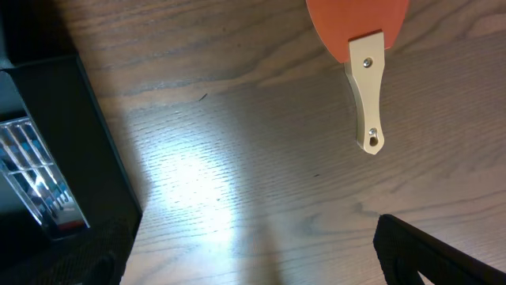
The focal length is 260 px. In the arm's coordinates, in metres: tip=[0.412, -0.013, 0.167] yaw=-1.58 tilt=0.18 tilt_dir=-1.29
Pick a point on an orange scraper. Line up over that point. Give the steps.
Orange scraper: at (357, 24)
Where the gripper would land: (221, 111)
Offset right in the image ≈ 0.123 m
Offset up in the image ≈ 0.082 m
Image right, in the arm's axes = (cos(yaw), sin(yaw)) = (cos(-1.58), sin(-1.58)) = (-0.009, -1.000)
Image up, in the arm's axes = (-sin(yaw), cos(yaw)) = (1.000, -0.009)
Move = offset right × image right + offset up × image up = 0.123 × (-0.009, -1.000) + 0.082 × (1.000, -0.009) = (0.081, -0.124) m
New position = tip + move = (0.412, -0.013) + (0.081, -0.124) = (0.493, -0.137) m
Length of the move = √(0.081² + (-0.124)²) = 0.148 m
Lined up before the move (within 0.02 m)? 0.148 ≥ 0.02, so no
